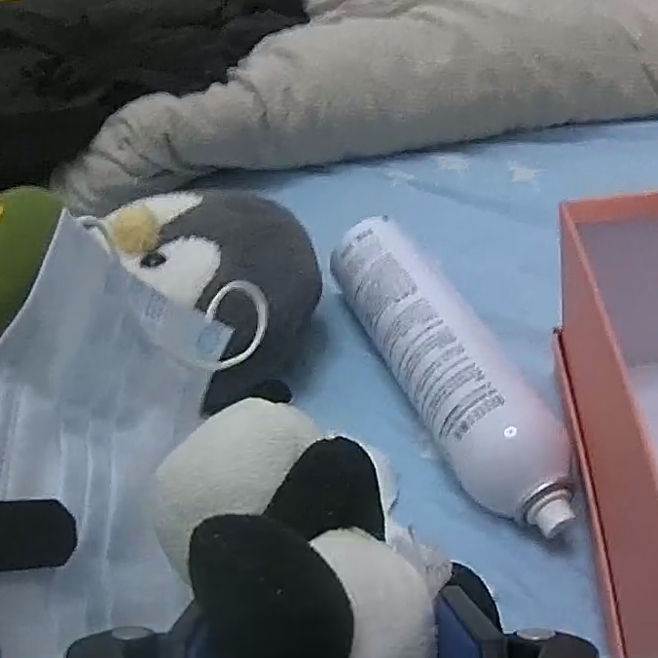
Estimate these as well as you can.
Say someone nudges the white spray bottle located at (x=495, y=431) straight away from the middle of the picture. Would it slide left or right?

right

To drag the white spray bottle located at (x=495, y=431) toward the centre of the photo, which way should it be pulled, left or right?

left

